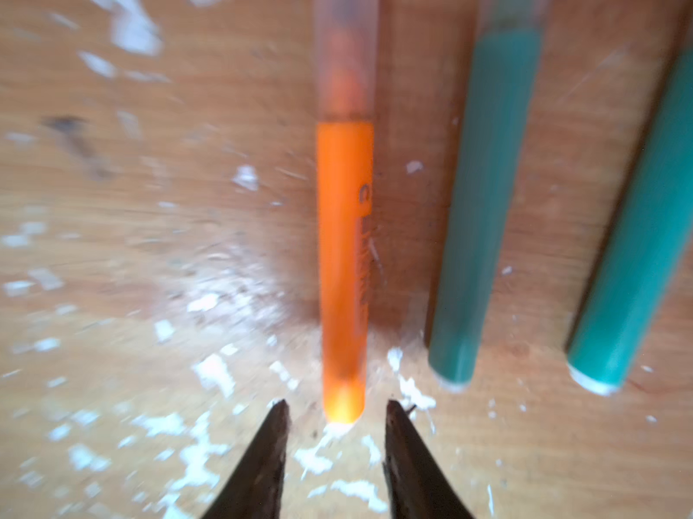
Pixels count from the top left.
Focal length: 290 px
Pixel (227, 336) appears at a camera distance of 0.108 meters.
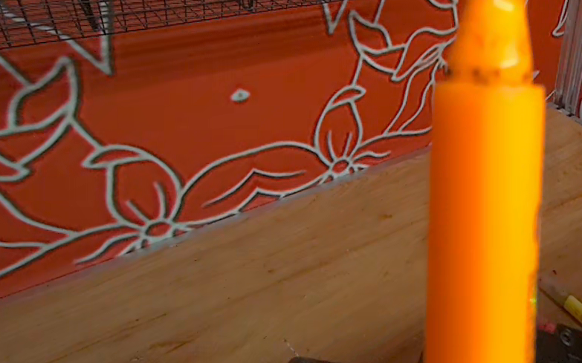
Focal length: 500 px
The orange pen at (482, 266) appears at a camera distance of 0.057 meters.
